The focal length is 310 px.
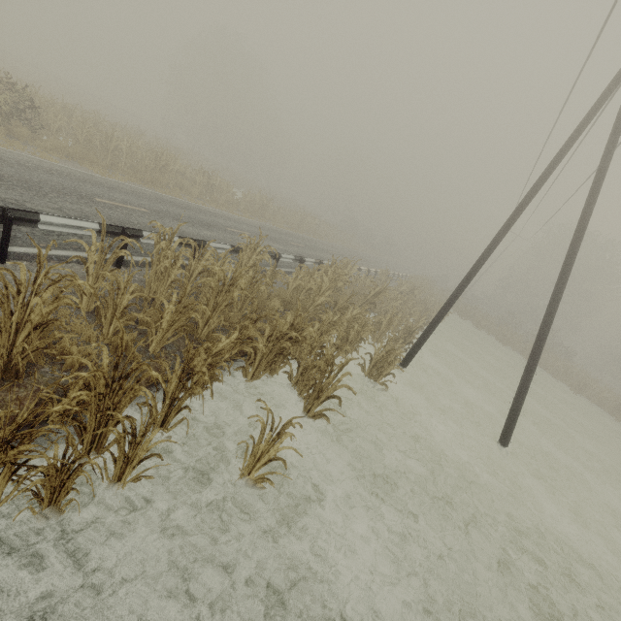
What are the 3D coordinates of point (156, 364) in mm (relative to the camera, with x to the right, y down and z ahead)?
(-2597, 909, 5242)

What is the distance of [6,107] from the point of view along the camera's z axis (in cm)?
1208

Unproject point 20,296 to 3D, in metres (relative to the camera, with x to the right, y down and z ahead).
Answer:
(-2.97, -0.14, 3.19)

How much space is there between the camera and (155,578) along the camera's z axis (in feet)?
10.6

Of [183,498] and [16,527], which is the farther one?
[183,498]

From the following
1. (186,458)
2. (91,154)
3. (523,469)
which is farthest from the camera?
(91,154)

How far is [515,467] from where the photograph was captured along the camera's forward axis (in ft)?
32.0

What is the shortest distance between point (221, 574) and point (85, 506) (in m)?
1.71

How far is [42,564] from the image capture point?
2904mm

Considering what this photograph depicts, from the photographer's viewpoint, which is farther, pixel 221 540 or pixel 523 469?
pixel 523 469

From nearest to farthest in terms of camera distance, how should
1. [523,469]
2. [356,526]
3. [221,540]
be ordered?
[221,540] < [356,526] < [523,469]

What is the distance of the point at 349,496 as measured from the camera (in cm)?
544

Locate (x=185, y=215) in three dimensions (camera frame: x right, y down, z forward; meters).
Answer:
(-5.32, -4.04, 13.25)

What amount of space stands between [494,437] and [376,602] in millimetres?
8977

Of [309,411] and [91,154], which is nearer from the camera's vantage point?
[309,411]

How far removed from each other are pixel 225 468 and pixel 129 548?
1539 mm

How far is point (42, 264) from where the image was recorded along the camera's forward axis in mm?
3250

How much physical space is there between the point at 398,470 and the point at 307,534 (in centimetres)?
300

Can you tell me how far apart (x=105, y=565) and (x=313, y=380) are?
4.16 meters

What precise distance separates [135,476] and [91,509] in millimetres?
537

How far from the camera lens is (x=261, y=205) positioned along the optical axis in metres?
25.2

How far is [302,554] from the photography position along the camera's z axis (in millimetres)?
4176
